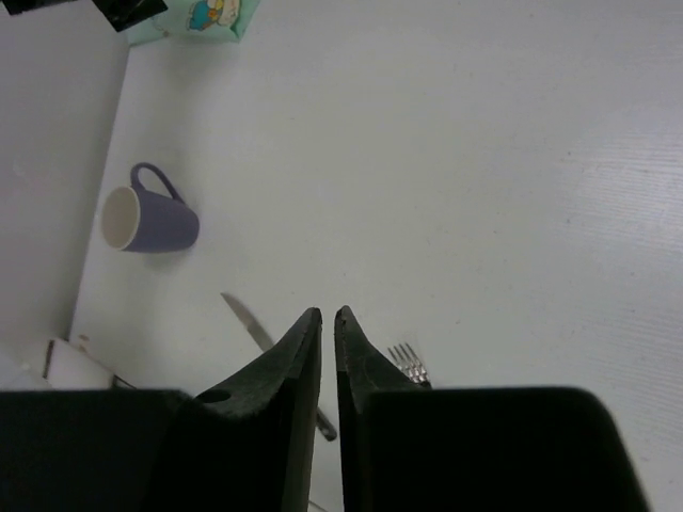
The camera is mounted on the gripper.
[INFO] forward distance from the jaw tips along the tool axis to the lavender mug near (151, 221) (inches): 11.5
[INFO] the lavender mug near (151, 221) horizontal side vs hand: left
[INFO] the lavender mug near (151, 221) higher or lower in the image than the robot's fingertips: higher
